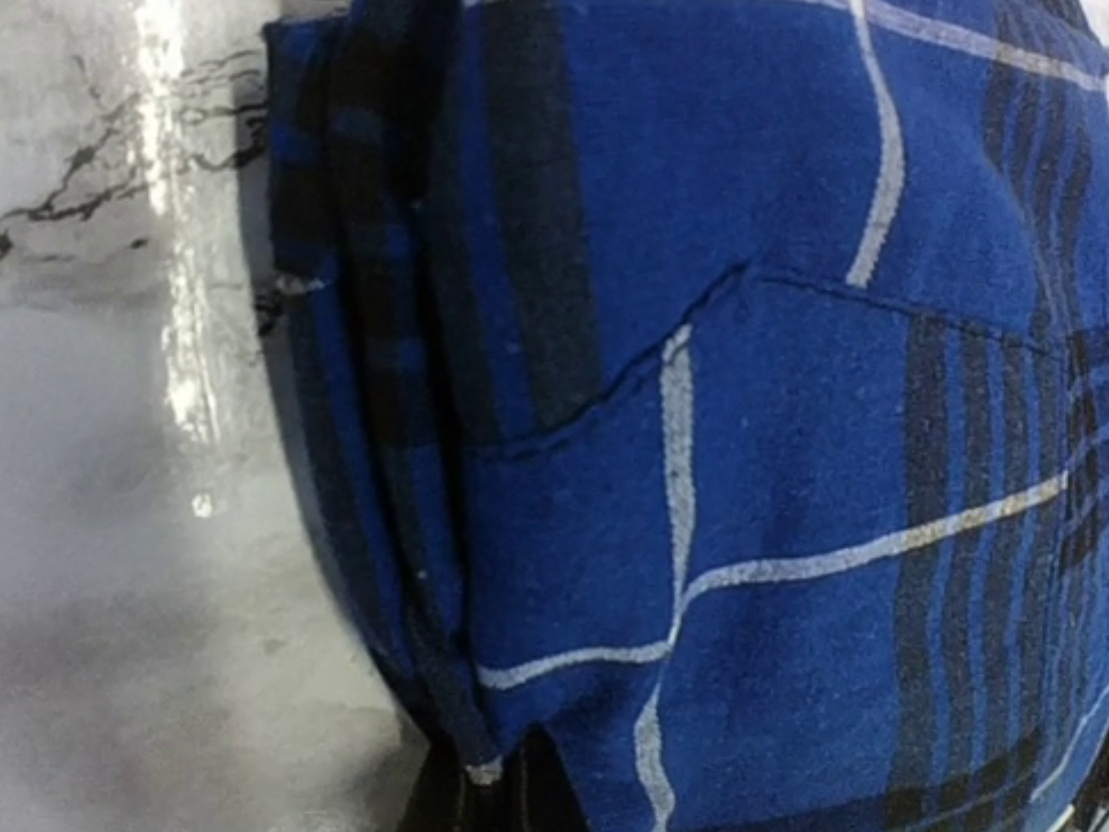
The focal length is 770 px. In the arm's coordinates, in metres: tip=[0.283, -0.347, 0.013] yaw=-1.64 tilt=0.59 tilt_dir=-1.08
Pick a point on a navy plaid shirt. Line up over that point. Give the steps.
Navy plaid shirt: at (739, 236)
Going straight down, the gripper lands at: (476, 746)
Error right in the picture ≈ 0.014 m
Error up in the picture ≈ 0.067 m
Picture right, in the arm's axes = (cos(yaw), sin(yaw)) = (cos(-1.64), sin(-1.64)) = (-0.069, -0.998)
Picture up, in the arm's axes = (-sin(yaw), cos(yaw)) = (0.998, -0.069)
Move = error right × picture right + error up × picture up = 0.014 × (-0.069, -0.998) + 0.067 × (0.998, -0.069) = (0.066, -0.019) m
New position = tip + move = (0.283, -0.347) + (0.066, -0.019) = (0.349, -0.366) m
Distance to move = √(0.066² + (-0.019)²) = 0.069 m
Already lined up (within 0.02 m)? 0.069 ≥ 0.02, so no
